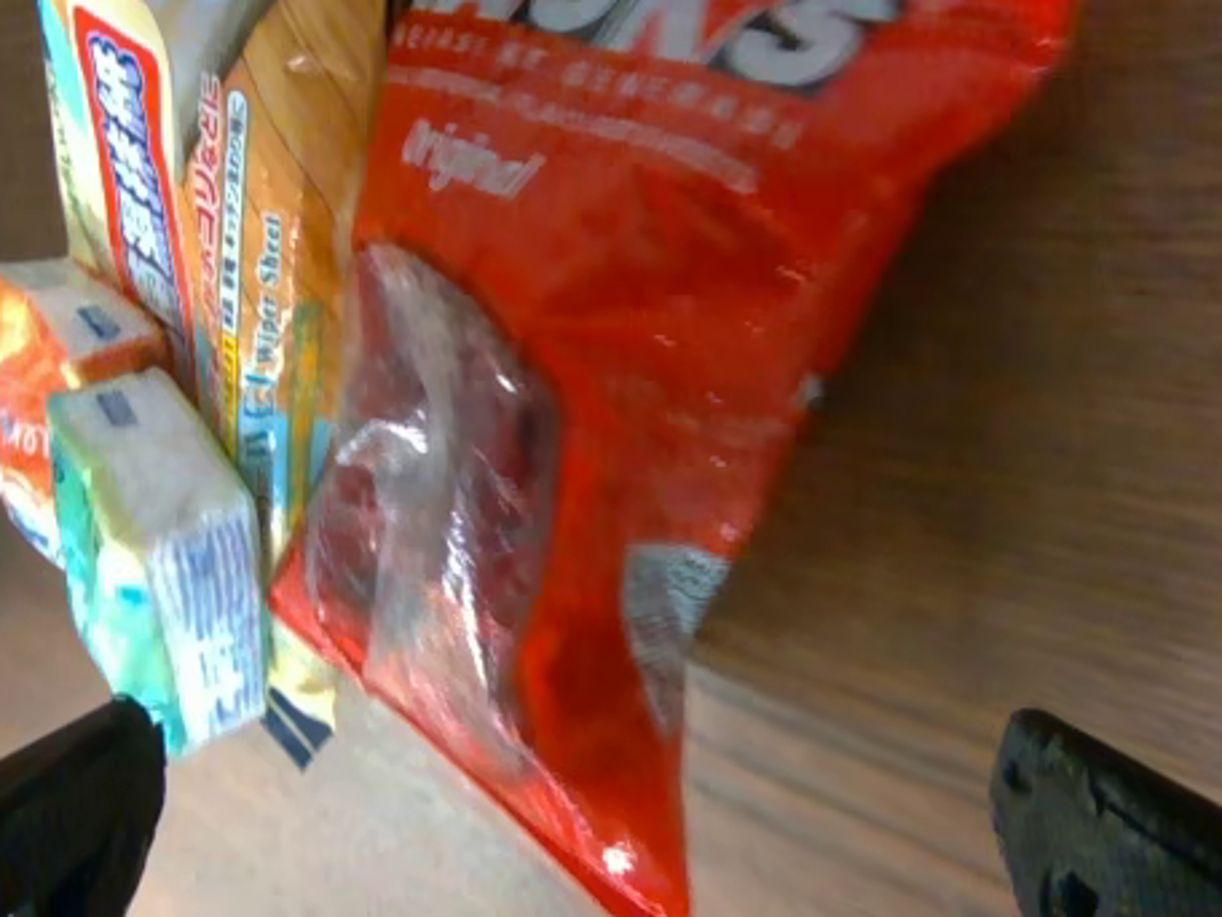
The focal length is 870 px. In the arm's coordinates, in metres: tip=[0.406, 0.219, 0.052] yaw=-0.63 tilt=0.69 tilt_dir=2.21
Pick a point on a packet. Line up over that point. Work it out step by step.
Packet: pixel (673, 124)
Spot straight below the gripper: (801, 585)
Gap right in the picture ≈ -0.005 m
Gap up in the picture ≈ 0.067 m
Picture right, in the arm's axes = (cos(yaw), sin(yaw)) = (cos(-0.63), sin(-0.63)) = (0.808, -0.589)
Picture up, in the arm's axes = (-sin(yaw), cos(yaw)) = (0.589, 0.808)
Move = gap right × picture right + gap up × picture up = -0.005 × (0.808, -0.589) + 0.067 × (0.589, 0.808) = (0.035, 0.057) m
Target = tip + move = (0.406, 0.219) + (0.035, 0.057) = (0.441, 0.276) m
Length of the move = √(0.035² + 0.057²) = 0.067 m
Already lined up (within 0.02 m)? 0.067 ≥ 0.02, so no
